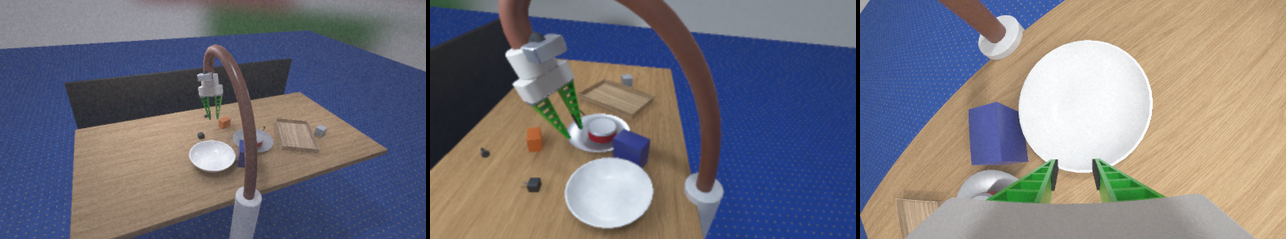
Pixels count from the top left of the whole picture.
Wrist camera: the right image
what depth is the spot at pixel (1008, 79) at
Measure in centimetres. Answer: About 37.7 cm from the camera.
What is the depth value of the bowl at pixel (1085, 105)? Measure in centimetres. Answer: Somewhere near 33.1 cm.
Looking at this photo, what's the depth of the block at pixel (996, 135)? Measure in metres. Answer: It's 0.273 m away.
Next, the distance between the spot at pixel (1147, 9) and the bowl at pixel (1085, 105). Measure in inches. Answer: Roughly 7.9 in in a straight line.
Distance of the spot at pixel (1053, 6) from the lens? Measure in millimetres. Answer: 1288 mm from the camera.
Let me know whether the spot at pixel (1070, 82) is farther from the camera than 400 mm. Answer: No
